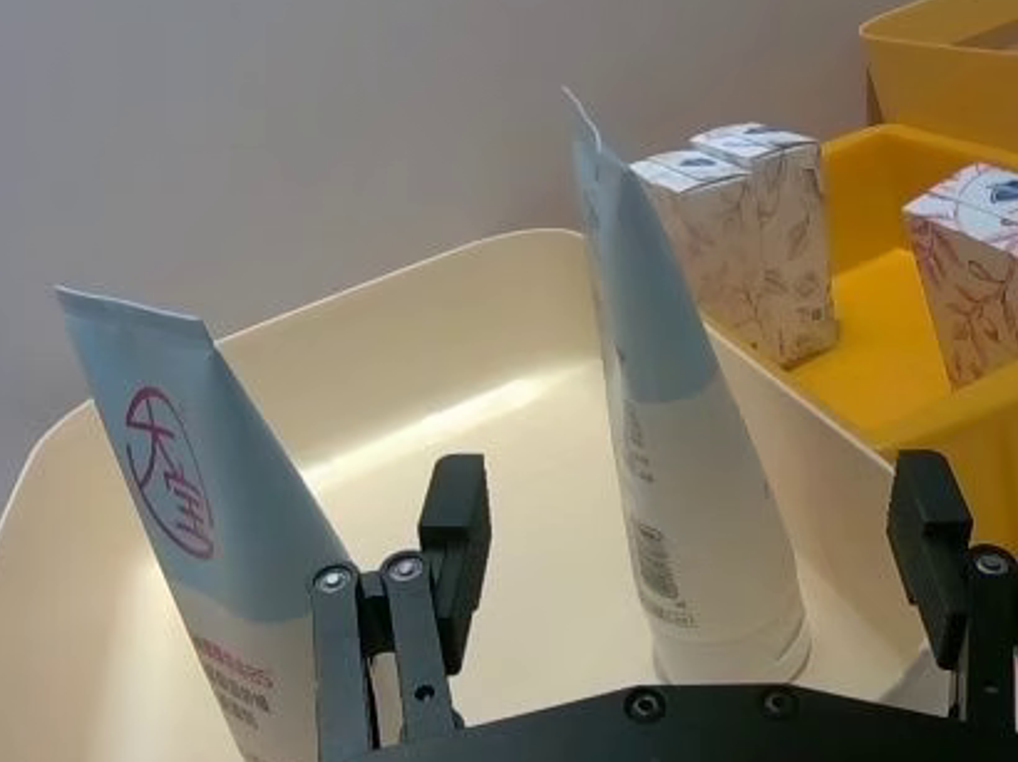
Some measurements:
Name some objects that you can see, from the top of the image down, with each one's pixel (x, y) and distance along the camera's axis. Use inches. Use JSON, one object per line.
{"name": "small floral box", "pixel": [703, 202], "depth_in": 15.6}
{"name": "small floral box", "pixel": [788, 217], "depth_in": 16.6}
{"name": "blue and white tube", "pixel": [708, 542], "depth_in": 10.0}

